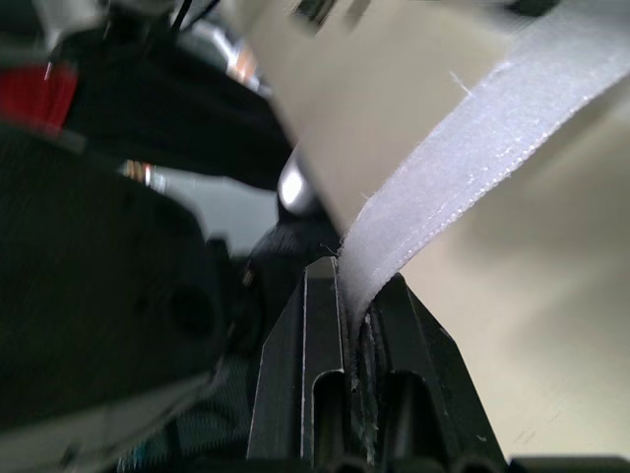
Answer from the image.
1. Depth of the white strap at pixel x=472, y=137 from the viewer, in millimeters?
67 mm from the camera.
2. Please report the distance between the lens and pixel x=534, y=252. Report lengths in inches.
4.8 in, roughly.
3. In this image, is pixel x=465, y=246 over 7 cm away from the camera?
yes
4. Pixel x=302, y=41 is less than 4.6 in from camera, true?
no
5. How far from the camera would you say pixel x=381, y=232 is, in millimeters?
Roughly 76 mm from the viewpoint.
